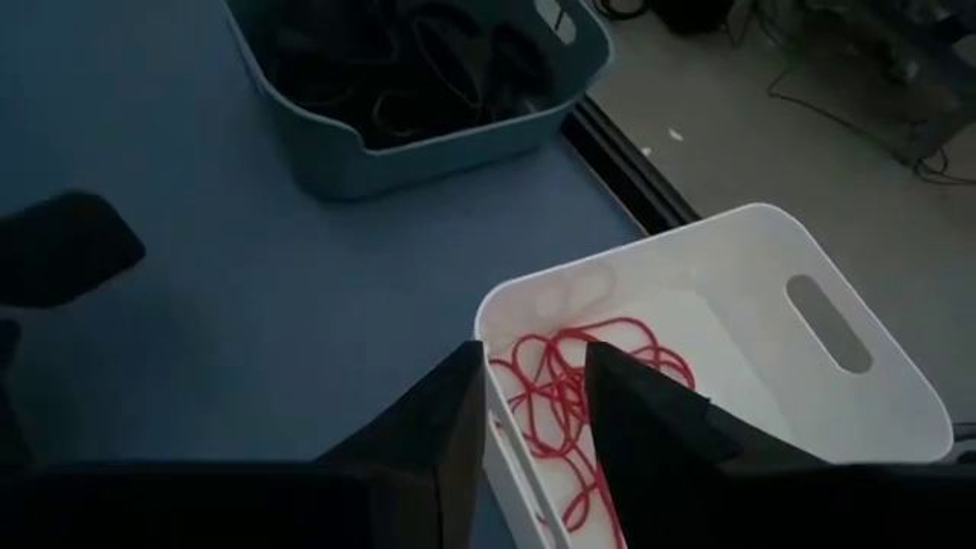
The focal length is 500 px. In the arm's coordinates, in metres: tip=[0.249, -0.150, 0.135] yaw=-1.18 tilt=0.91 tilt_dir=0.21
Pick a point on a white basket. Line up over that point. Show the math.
White basket: at (854, 412)
Where the gripper would land: (445, 470)
Error right in the picture ≈ 0.202 m
Error up in the picture ≈ 0.028 m
Picture right, in the arm's axes = (cos(yaw), sin(yaw)) = (cos(-1.18), sin(-1.18)) = (0.381, -0.925)
Picture up, in the arm's axes = (-sin(yaw), cos(yaw)) = (0.925, 0.381)
Move = error right × picture right + error up × picture up = 0.202 × (0.381, -0.925) + 0.028 × (0.925, 0.381) = (0.103, -0.176) m
New position = tip + move = (0.249, -0.150) + (0.103, -0.176) = (0.352, -0.326) m
Distance to move = √(0.103² + (-0.176)²) = 0.204 m
Lined up before moving (within 0.02 m)? 0.204 ≥ 0.02, so no
